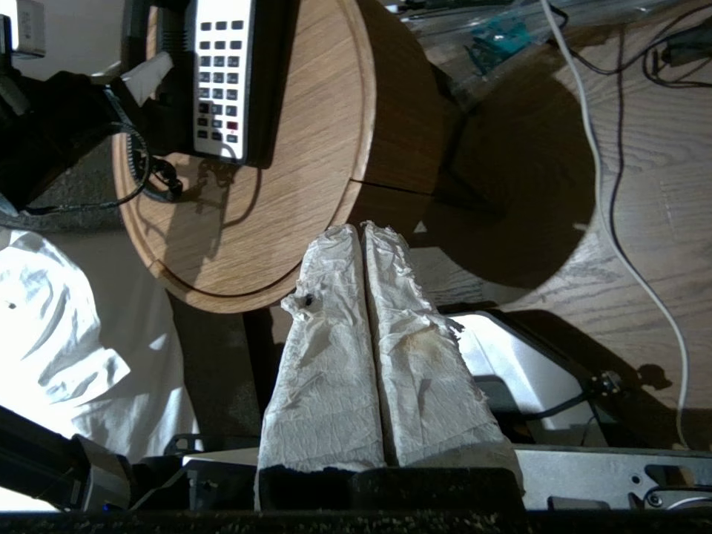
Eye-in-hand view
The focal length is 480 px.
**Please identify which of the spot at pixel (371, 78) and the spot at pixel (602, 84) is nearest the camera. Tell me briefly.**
Closer: the spot at pixel (371, 78)

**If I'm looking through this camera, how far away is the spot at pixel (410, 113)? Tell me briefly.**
Looks like 0.465 metres.

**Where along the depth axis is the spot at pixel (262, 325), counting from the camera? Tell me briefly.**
Maybe 1.287 metres.

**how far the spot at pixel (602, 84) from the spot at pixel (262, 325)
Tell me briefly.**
That's roughly 0.937 metres.

